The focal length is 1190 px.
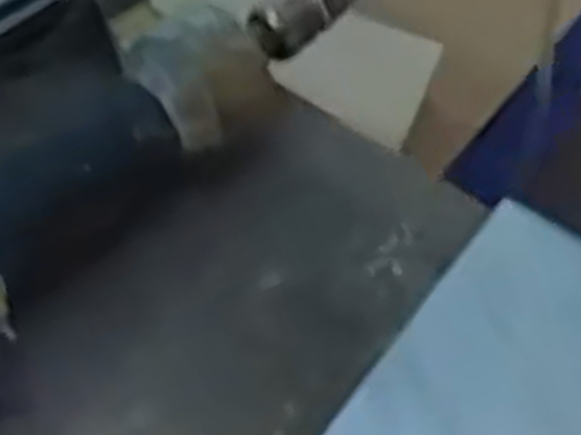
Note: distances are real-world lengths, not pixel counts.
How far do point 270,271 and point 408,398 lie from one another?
2.75 inches

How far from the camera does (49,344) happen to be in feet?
1.28

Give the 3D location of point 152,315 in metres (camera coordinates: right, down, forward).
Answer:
(-0.047, 0.034, 0.404)

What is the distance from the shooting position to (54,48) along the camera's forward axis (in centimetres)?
44.3

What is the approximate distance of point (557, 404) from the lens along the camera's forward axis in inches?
15.43

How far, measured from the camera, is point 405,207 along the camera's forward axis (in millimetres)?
444

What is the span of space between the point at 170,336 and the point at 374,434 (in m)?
0.08

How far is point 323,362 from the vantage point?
407mm

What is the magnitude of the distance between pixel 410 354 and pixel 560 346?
5.0 centimetres

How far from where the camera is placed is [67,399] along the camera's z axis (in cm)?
38.9

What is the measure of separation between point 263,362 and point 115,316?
53mm

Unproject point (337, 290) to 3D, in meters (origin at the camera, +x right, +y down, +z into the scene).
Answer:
(0.016, 0.026, 0.420)

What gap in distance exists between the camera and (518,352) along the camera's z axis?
0.40 metres

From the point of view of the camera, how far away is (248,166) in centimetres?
44.1

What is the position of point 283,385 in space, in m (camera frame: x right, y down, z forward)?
(-0.003, 0.057, 0.402)

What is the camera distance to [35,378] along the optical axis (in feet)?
1.27

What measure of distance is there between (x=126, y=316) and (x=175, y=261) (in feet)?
0.09

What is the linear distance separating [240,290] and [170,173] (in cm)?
4.9
